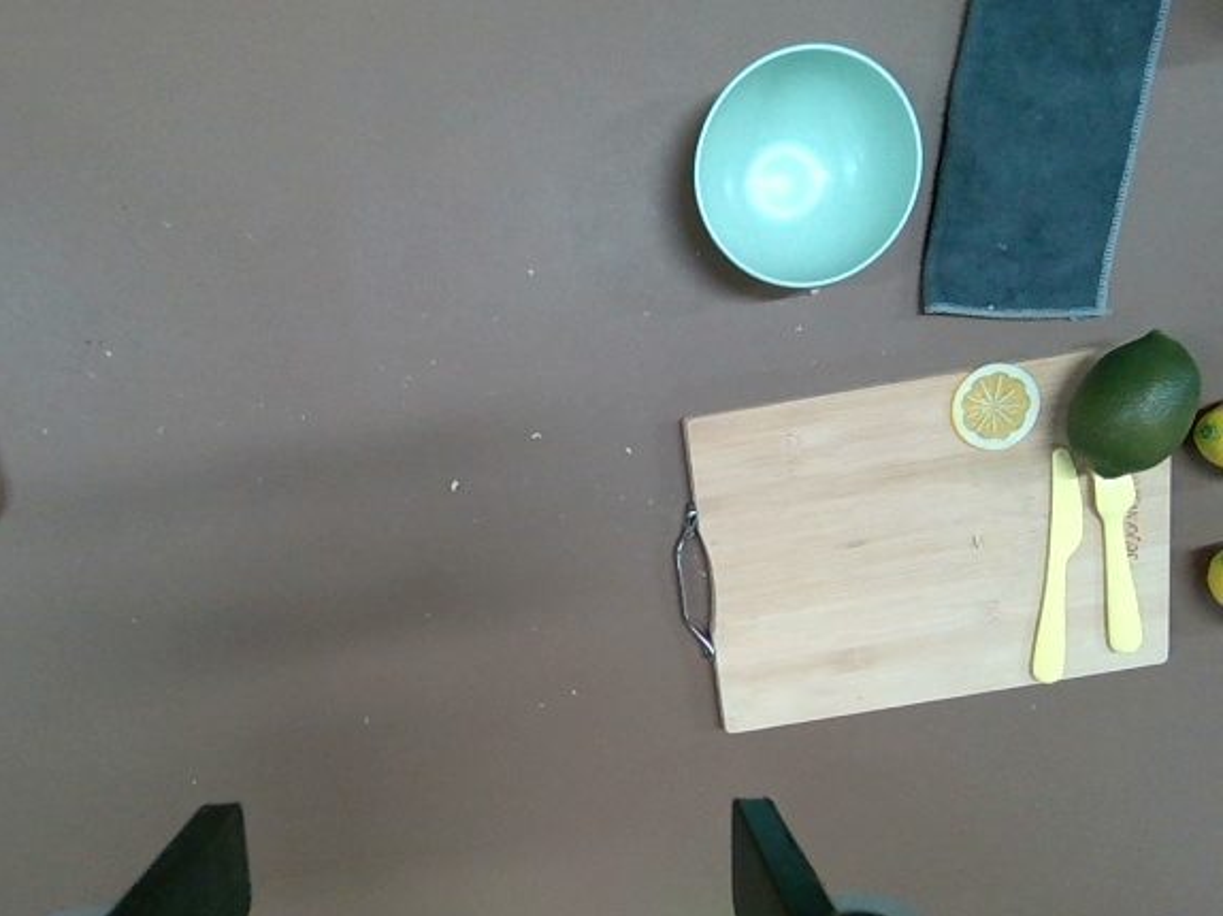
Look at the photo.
If this photo were printed on thin paper, held up to a light and viewed from the back, on which side would the mint-green bowl @ <808, 158> be: right or left?
Answer: left
If this picture were projected onto a translucent screen, which side would the mint-green bowl @ <808, 158> be on for someone watching from behind it: right or left?
Answer: left
